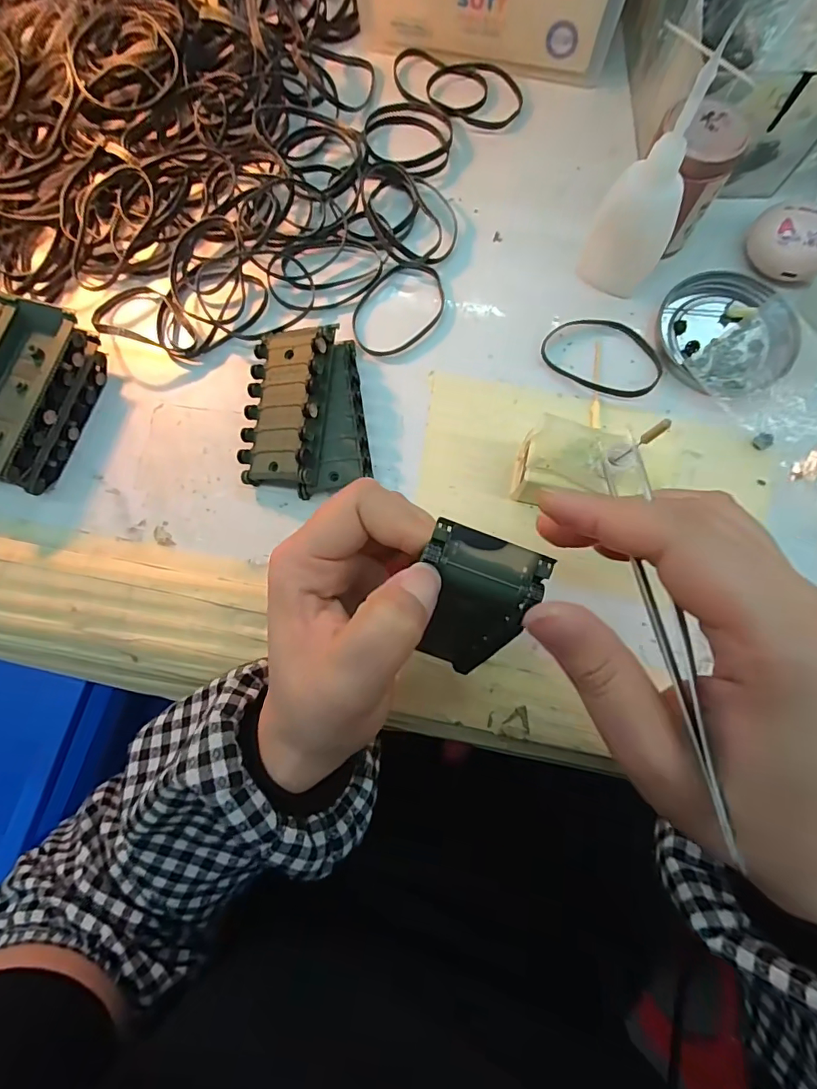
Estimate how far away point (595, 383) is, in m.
0.29
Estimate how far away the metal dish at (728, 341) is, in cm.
29.0
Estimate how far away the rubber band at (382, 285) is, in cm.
30.4
